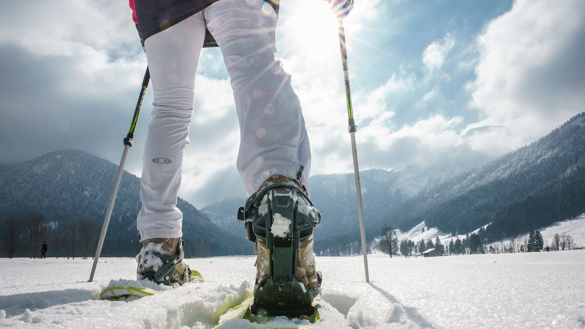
**Question:** i need the depth for the pole shaft at pixel [353, 144]
**Answer:** 1.399 meters

**Question:** Which is the far one, the surface at [257, 89] or the surface at [288, 205]?
**Answer:** The surface at [257, 89]

**Question:** Please report the distance between the lens and the hiking boot at pixel [304, 246].
**Answer:** 0.709 meters

**Question:** Need the farther of the surface at [279, 83] and the surface at [180, 108] from the camera.
**Answer:** The surface at [180, 108]

